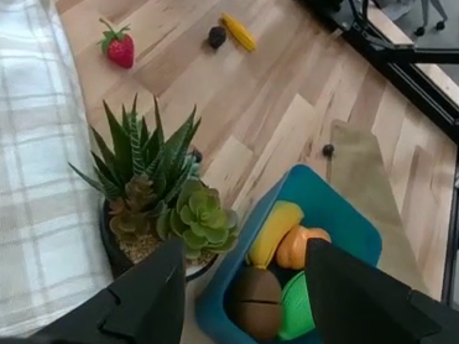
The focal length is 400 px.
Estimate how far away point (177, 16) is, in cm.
51.5
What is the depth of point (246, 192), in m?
0.453
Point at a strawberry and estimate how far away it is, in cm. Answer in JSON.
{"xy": [116, 43], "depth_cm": 41.6}
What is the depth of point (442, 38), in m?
2.971
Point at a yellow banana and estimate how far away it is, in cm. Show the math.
Location: (234, 26)
Opposite edges: (222, 15), (255, 48)
Span in the image = √((255 − 222)² + (48 − 15)²) = 47 px
Real span ≈ 6.4 cm
Distance = focal length × real span / span in the image = 400 × 6.4 / 47 = 54.5 cm
